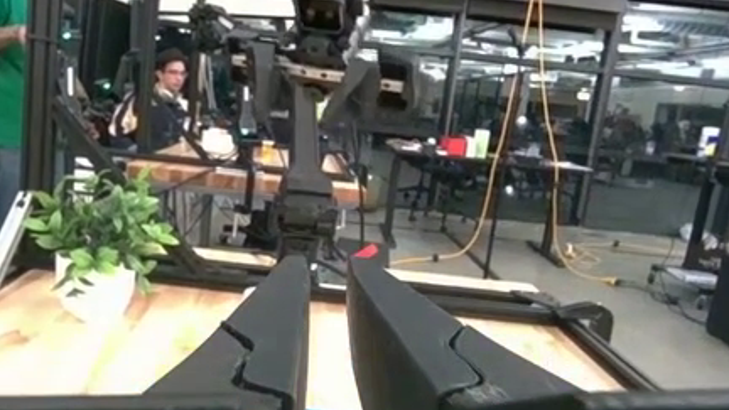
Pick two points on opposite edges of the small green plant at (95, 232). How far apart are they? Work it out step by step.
True size ≈ 14.6 cm
Edge pixels: (34, 236), (171, 229)
Size in the image = √((171 − 34)² + (236 − 229)²) = 137 px
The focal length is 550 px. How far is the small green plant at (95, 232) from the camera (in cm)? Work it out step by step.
Depth = focal length × true size / size in the image = 550 × 14.6 / 137 = 58.6 cm
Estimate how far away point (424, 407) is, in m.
0.067
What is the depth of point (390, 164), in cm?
411.1
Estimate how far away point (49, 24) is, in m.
0.697
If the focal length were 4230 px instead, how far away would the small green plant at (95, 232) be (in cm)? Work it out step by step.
Depth = focal length × true size / size in the image = 4230 × 14.6 / 137 = 450.8 cm
